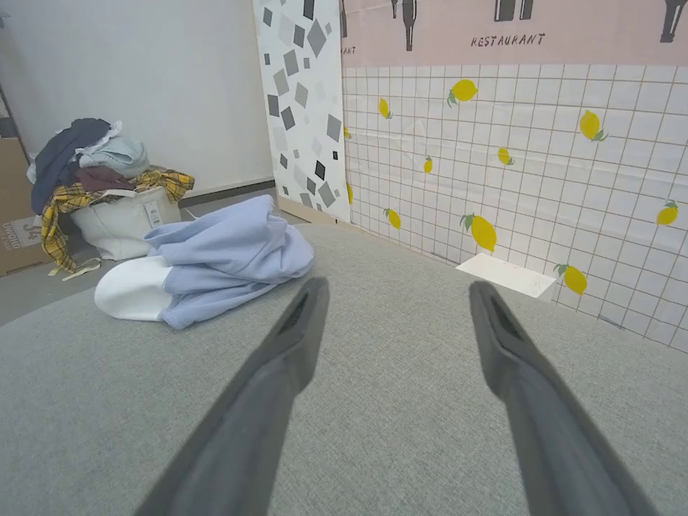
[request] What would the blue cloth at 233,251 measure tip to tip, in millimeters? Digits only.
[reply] 145
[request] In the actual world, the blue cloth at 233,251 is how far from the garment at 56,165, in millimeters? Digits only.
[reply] 1203
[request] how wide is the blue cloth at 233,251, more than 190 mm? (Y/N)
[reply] N.
